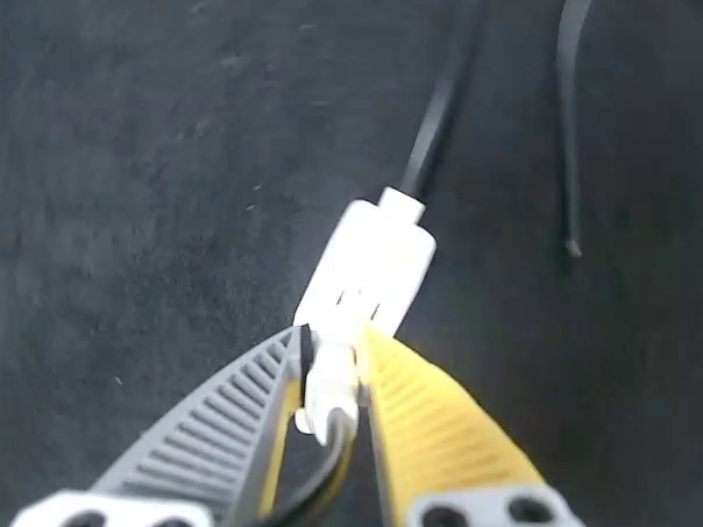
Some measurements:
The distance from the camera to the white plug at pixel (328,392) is 11 cm.
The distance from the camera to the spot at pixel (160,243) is 18 cm.
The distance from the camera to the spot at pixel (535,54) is 18 cm.
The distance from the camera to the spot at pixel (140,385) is 19 cm.
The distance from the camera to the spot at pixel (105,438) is 19 cm.
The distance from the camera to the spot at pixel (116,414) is 19 cm.
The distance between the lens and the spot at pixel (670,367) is 21 cm.
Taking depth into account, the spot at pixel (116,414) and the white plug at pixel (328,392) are 11 cm apart.
